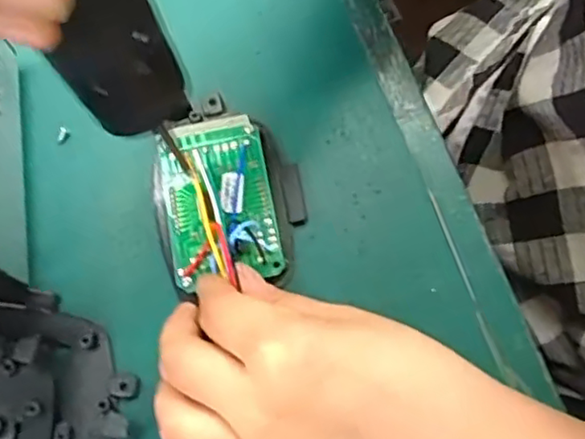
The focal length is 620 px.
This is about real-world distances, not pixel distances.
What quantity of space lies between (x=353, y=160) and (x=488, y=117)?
0.526ft

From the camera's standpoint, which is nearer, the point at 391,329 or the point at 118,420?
the point at 391,329

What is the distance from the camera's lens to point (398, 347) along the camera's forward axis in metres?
0.22

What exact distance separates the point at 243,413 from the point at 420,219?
0.435 ft

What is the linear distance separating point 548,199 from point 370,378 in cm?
22.5

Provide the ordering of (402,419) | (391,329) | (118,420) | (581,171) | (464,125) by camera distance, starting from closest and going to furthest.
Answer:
(402,419), (391,329), (118,420), (581,171), (464,125)

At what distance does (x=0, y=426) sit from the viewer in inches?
10.29

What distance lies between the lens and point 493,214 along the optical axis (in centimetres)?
39.2

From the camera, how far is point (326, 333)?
21.4 cm

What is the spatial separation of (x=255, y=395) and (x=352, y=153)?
14.1 cm

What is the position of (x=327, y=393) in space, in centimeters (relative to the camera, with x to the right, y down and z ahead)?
(1.1, 5.7, 20.4)

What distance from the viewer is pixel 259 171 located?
0.30 metres

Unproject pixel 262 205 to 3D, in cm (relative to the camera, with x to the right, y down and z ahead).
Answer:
(-1.4, -0.7, 29.2)

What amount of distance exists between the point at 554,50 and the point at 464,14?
6.67 inches

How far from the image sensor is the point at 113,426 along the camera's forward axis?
0.853 ft

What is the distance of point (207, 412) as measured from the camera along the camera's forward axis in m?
0.22

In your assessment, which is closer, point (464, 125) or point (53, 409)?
point (53, 409)

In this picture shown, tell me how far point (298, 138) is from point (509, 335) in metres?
0.14

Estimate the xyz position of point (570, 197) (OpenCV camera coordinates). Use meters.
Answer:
(0.165, -0.013, 0.369)

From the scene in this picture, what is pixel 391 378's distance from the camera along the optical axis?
0.697ft

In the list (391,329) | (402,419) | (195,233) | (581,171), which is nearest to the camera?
(402,419)

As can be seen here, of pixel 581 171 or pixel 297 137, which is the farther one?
pixel 581 171

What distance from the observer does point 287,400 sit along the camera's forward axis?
20.6 cm
